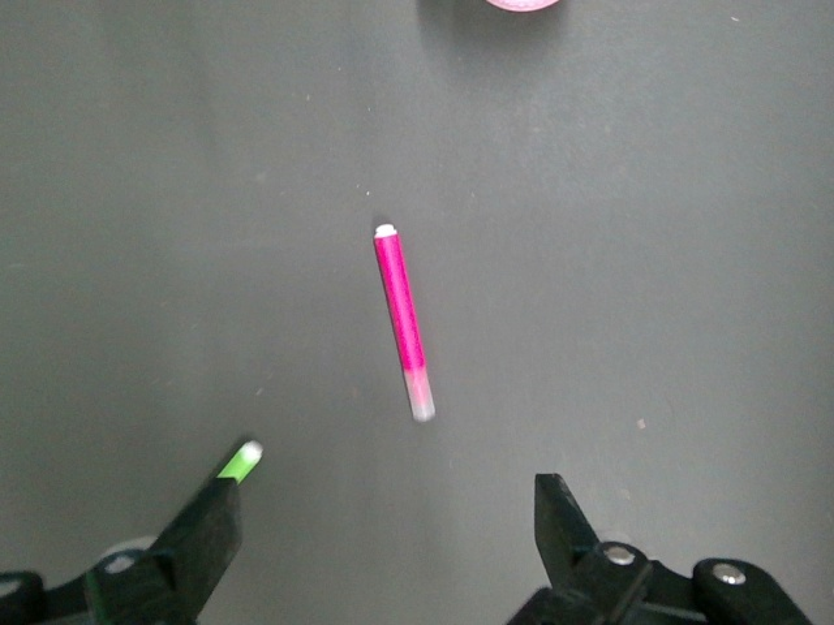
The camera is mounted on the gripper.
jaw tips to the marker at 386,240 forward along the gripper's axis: 0.174 metres
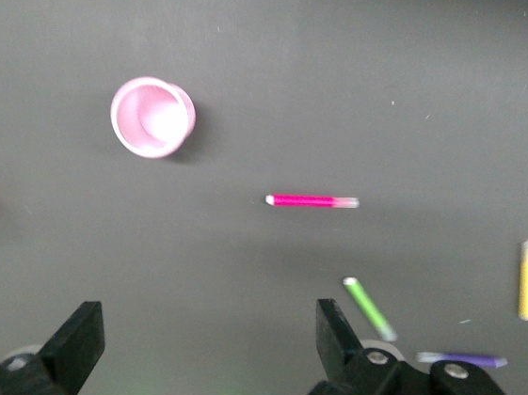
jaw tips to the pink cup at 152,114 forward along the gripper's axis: 0.369 metres
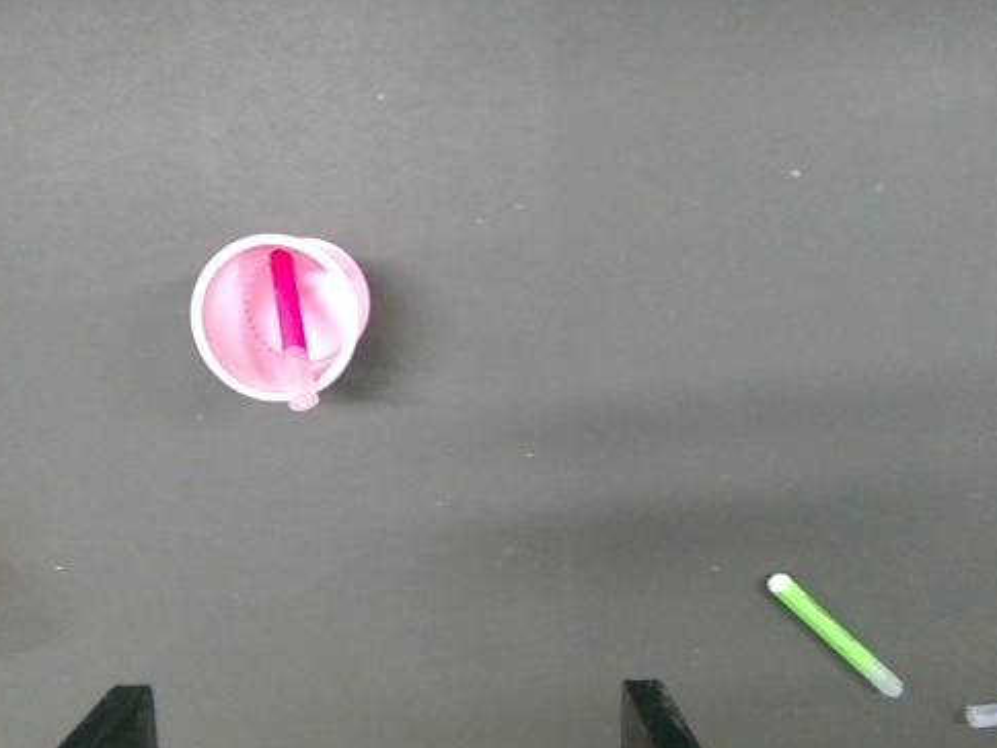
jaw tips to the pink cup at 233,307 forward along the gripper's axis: 0.335 metres
